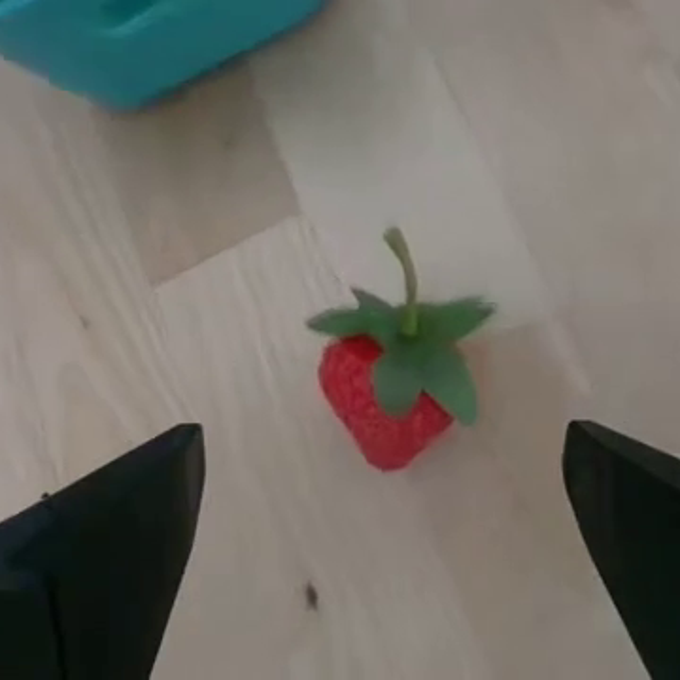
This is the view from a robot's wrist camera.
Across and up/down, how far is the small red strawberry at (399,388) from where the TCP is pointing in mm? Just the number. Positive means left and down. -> -4, -5
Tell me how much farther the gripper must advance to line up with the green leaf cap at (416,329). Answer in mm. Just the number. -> 25
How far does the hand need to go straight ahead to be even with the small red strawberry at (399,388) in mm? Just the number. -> 15
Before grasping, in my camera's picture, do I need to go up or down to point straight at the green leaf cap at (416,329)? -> up
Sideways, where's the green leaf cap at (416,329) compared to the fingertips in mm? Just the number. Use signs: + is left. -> -8
